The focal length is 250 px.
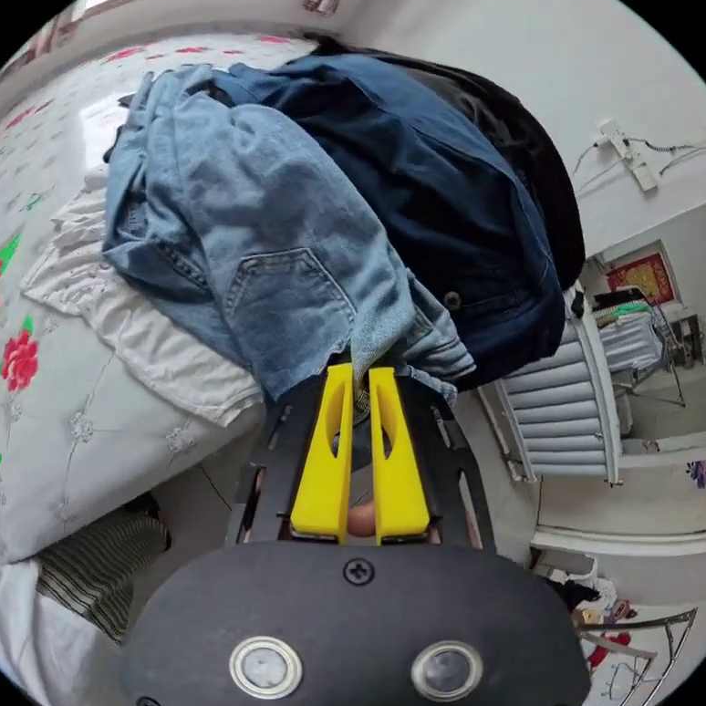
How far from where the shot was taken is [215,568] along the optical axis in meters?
0.039

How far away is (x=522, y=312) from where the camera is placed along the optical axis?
179mm

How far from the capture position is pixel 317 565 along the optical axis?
0.137 ft

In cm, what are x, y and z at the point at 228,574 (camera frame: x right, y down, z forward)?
(-2.7, 4.7, 3.8)

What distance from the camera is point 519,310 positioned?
7.12 inches

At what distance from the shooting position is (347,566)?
1.65 inches

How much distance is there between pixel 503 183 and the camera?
144mm

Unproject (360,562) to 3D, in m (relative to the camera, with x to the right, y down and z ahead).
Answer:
(0.002, 0.044, 0.043)

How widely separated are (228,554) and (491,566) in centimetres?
5.9

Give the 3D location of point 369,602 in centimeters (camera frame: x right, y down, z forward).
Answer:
(0.4, 4.8, 3.5)

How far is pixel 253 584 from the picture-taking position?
0.037 m

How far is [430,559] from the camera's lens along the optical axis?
42 millimetres

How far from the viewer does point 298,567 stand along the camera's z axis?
41 millimetres
